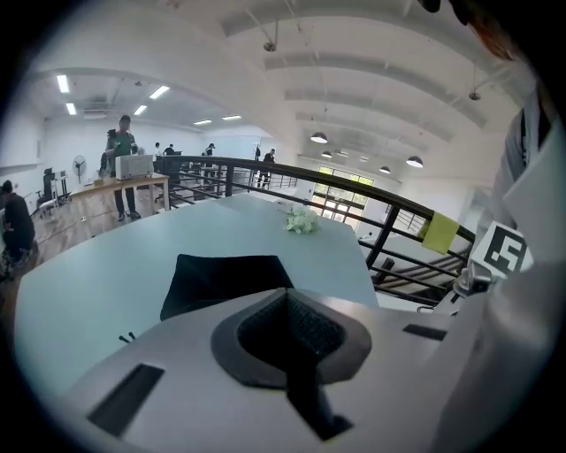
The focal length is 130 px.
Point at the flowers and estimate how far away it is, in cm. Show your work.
Location: (301, 222)
Edges: (286, 219), (317, 219)
Size in the image = 317 - 286 = 31 px
Actual size ≈ 12.9 cm
Depth = focal length * actual size / size in the image = 130 * 12.9 / 31 = 54.1 cm
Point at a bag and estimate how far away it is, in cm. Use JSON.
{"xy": [222, 279], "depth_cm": 24.3}
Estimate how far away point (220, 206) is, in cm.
63.8
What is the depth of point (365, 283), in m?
0.316
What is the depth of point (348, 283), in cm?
30.8
